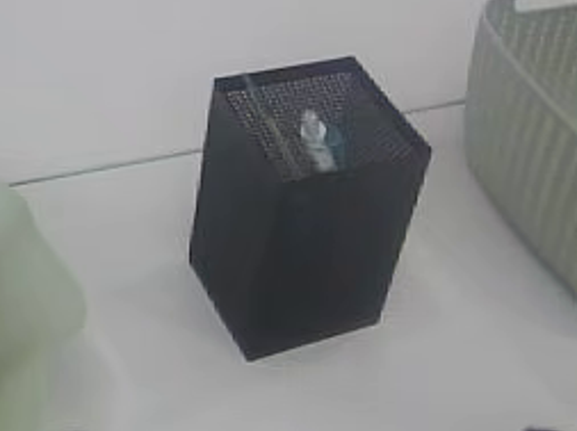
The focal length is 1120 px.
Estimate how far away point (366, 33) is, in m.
0.725
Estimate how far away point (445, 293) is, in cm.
56.0
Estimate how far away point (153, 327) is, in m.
0.515
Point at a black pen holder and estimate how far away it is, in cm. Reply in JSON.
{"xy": [315, 163], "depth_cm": 44.5}
